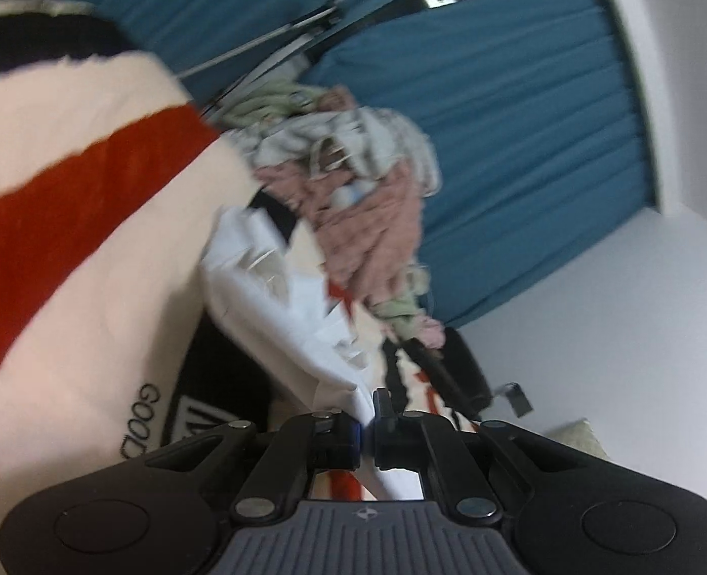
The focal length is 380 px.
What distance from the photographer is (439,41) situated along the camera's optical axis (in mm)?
1346

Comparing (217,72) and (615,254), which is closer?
(217,72)

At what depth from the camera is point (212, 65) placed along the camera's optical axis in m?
1.128

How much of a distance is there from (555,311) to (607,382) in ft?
1.852

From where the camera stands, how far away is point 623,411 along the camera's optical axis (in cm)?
134.2

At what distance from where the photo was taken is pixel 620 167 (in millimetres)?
1782

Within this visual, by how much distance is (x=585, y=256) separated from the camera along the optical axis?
6.752ft

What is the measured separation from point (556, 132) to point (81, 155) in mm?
2017

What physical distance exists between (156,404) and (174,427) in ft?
0.067

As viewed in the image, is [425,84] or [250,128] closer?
[250,128]

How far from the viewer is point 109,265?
9.82 inches

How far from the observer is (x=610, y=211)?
194.3cm

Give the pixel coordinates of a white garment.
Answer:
(284, 319)

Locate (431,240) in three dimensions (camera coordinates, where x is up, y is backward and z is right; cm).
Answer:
(24.6, -192.9, 40.5)

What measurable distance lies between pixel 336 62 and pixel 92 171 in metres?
1.362

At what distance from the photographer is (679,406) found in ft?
3.798

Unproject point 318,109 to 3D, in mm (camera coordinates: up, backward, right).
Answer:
(618, -1213, -125)

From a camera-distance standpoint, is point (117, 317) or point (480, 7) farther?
point (480, 7)
